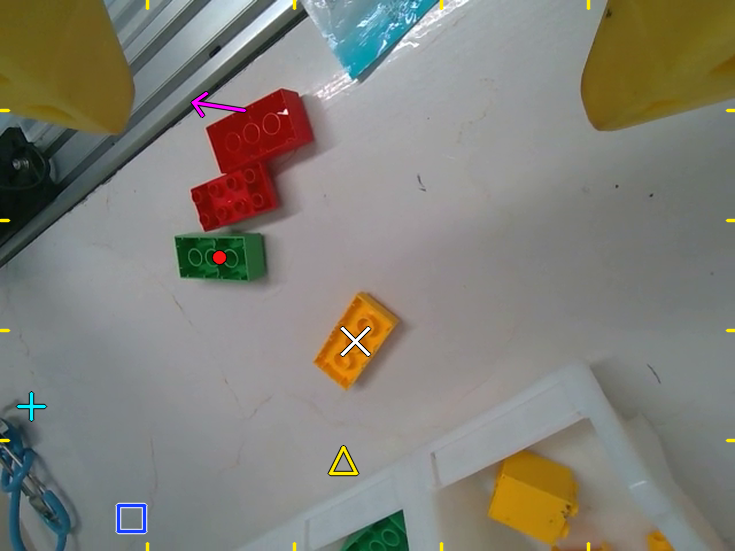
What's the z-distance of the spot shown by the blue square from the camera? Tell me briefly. Approximately 0.470 m.
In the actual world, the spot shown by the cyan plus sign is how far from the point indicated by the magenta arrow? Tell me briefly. approx 0.406 m
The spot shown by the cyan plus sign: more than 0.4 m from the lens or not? yep
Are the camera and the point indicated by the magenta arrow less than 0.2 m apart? nope
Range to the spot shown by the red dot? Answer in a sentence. The depth is 0.314 m.
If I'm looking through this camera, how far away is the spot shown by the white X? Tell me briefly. Maybe 0.302 m.
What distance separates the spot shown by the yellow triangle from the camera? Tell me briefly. About 0.339 m from the camera.
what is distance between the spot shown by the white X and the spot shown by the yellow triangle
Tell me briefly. Roughly 0.103 m in a straight line.
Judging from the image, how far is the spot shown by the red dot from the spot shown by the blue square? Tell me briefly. Around 0.342 m.
